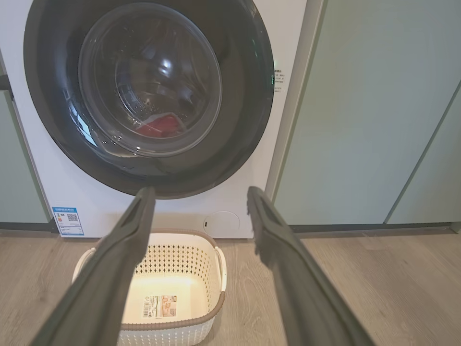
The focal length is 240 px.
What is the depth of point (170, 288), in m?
0.633
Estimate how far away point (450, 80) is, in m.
0.559
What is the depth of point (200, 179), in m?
0.585
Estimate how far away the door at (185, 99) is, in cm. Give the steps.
Real size ≈ 50.4 cm
Opposite edges: (31, 99), (272, 99)
Size in pixels = 272 - 31 = 241 px
Distance = focal length · real size / size in pixels = 240 · 50.4 / 241 = 50.2 cm
